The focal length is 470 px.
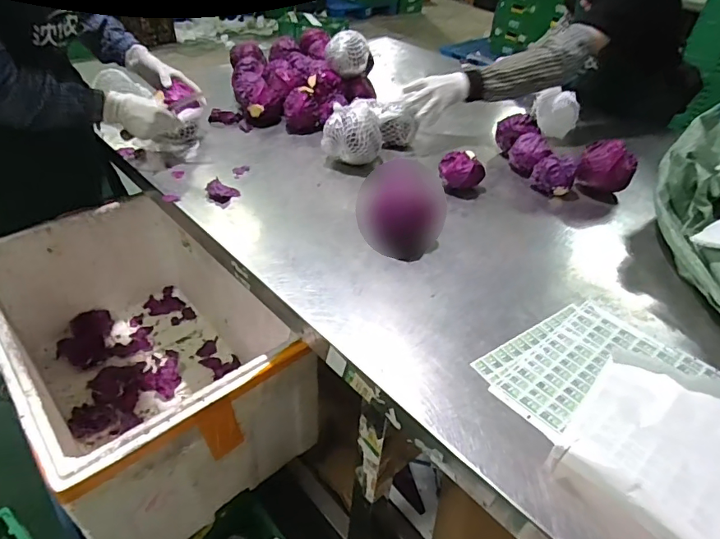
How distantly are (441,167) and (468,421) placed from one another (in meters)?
0.58

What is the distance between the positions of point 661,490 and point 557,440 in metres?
0.11

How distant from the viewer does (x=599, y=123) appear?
1.44 meters

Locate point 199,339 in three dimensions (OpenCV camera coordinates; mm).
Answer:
(-417, 183, 1230)

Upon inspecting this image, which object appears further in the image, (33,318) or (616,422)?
(33,318)

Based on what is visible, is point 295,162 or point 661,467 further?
point 295,162

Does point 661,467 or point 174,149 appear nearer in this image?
point 661,467

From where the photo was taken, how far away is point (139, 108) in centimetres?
91.9

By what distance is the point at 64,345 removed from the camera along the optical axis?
3.820 ft

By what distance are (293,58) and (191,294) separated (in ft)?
2.41

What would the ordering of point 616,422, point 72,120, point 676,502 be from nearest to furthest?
1. point 676,502
2. point 616,422
3. point 72,120

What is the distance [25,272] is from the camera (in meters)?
1.03

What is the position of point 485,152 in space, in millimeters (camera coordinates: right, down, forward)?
(303, -283, 1143)

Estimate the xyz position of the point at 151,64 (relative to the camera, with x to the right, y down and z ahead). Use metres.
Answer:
(-0.458, -0.451, 1.041)

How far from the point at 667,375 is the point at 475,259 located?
32.1 cm

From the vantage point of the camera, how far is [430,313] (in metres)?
0.70

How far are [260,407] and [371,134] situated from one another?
1.944ft

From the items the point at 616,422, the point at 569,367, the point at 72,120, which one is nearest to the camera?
the point at 616,422

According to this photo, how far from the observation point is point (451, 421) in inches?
22.40

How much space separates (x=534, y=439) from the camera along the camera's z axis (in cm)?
55.5

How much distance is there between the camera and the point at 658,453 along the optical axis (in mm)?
538

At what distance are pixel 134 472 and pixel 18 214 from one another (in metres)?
0.68

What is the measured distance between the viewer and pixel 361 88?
123.5 centimetres
